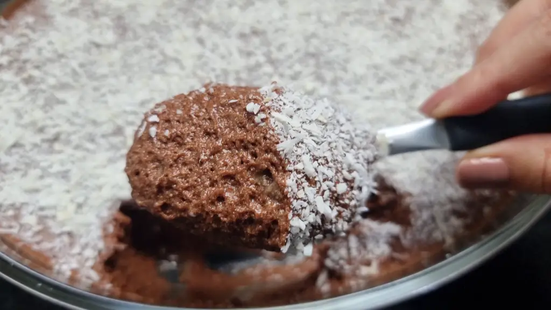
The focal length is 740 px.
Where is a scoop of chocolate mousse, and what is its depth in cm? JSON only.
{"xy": [251, 165], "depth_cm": 22.0}
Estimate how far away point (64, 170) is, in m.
0.259
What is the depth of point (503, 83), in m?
0.226
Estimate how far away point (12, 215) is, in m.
0.252
